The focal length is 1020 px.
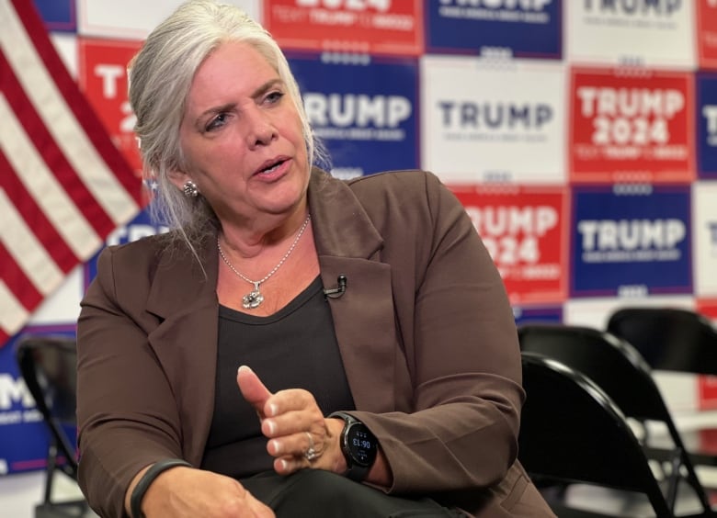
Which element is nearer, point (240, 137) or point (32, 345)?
point (240, 137)

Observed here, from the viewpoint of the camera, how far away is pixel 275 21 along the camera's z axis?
4.07 metres

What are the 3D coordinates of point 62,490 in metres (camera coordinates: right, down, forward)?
(-1.16, 0.91, 4.01)

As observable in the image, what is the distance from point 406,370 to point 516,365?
0.20 metres

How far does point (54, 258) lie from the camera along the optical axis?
3717mm

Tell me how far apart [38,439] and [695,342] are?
2443 mm

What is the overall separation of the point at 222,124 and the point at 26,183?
6.47 feet

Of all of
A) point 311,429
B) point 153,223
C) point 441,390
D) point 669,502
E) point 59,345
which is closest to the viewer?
point 311,429

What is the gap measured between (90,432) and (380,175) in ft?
2.43

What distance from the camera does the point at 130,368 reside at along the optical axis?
1820mm

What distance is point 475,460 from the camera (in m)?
1.64

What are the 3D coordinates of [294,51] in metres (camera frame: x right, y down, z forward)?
(-0.26, -0.84, 4.14)

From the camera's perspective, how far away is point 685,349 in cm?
384

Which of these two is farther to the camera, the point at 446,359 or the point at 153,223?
the point at 153,223

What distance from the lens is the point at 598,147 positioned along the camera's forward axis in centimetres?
480

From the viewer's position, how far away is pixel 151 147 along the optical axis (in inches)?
80.8

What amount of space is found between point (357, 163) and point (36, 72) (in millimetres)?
1338

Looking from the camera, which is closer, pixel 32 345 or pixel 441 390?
pixel 441 390

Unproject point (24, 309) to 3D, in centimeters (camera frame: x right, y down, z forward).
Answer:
(-120, 18, 366)

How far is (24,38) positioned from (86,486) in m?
2.36

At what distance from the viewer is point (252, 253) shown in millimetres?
2045

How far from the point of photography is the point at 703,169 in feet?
16.7

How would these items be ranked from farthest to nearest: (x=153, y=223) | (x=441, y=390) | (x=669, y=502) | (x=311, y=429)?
(x=153, y=223) > (x=669, y=502) > (x=441, y=390) > (x=311, y=429)
